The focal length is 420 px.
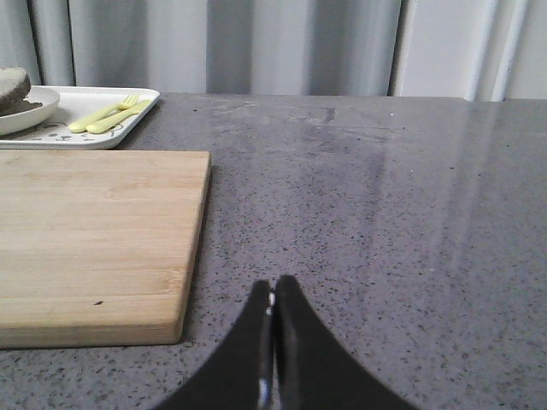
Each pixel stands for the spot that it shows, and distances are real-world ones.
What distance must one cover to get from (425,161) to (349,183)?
0.11 meters

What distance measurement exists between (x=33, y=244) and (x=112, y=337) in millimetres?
96

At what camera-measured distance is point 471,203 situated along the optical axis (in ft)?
1.22

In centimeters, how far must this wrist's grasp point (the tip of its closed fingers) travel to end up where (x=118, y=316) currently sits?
12.4

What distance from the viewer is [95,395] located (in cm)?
18.7

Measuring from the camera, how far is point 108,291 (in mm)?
225

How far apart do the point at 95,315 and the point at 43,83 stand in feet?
2.18

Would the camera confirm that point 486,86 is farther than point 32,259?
Yes

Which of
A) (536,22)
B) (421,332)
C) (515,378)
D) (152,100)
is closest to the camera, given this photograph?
(515,378)

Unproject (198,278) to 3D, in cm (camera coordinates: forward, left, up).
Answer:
(26.4, 4.5, -5.2)

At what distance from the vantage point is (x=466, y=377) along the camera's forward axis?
0.665 ft

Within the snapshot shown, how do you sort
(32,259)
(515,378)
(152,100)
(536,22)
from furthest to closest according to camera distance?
(536,22), (152,100), (32,259), (515,378)

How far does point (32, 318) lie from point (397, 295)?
0.649 feet

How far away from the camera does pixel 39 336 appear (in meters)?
0.20

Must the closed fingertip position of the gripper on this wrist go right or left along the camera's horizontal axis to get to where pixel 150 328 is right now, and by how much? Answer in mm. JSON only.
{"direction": "left", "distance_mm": 62}

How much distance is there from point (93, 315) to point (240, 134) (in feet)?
1.16

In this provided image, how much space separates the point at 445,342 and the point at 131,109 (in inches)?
19.89

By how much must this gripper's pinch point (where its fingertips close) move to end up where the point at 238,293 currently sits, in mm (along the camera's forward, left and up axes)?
(135, 23, -27)

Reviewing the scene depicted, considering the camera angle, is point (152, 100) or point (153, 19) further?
point (153, 19)

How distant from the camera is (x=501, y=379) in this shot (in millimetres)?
202

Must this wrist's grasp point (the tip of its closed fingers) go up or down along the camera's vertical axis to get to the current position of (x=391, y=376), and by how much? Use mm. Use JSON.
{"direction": "down", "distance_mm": 54}

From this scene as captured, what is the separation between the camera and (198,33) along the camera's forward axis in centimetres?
71.1

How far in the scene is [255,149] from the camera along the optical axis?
485mm

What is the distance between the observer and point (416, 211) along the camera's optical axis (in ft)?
1.16

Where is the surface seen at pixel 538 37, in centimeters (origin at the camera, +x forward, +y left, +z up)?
(70.3, -44.3, 26.2)

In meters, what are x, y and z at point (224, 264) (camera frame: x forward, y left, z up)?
(0.278, 0.031, -0.046)

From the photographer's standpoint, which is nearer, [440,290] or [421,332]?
[421,332]
